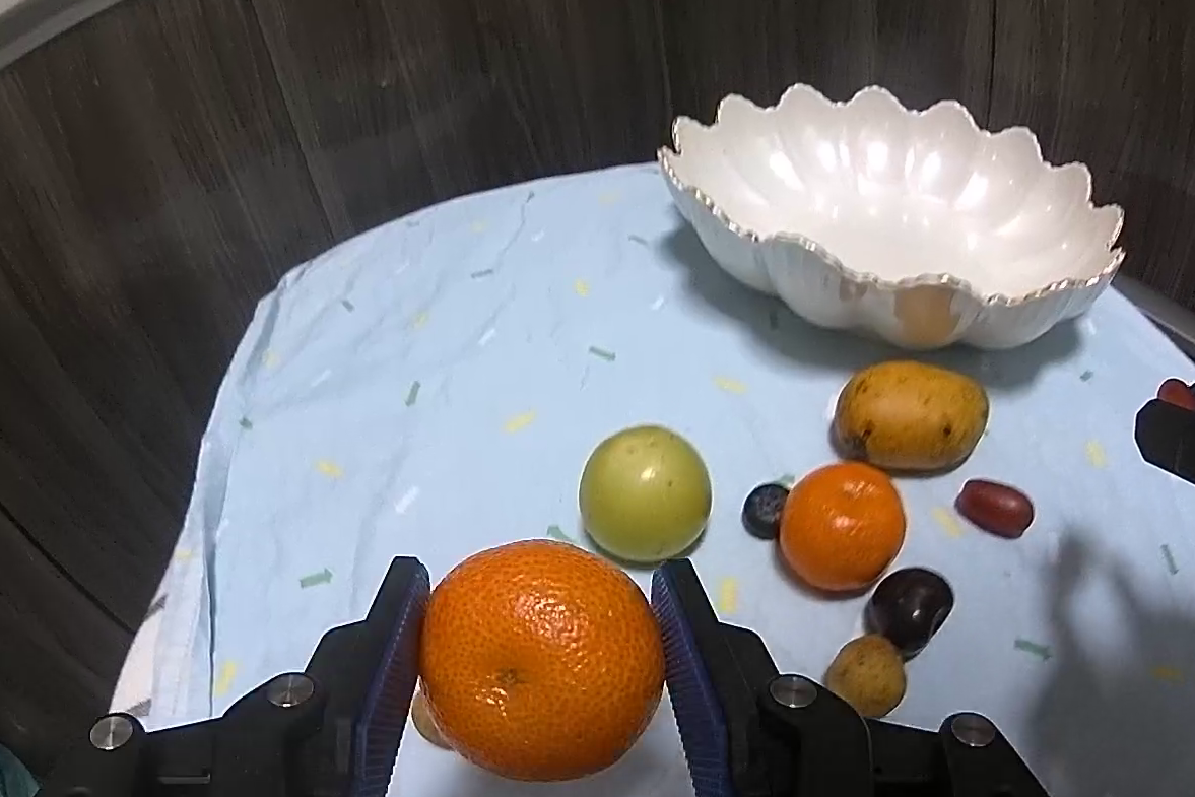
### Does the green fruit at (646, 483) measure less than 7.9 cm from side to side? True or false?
true

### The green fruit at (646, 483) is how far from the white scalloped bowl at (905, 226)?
approx 29.7 cm

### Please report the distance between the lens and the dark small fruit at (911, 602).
Approximately 16.7 cm.

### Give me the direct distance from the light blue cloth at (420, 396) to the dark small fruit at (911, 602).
Best guess: 24.0 cm.

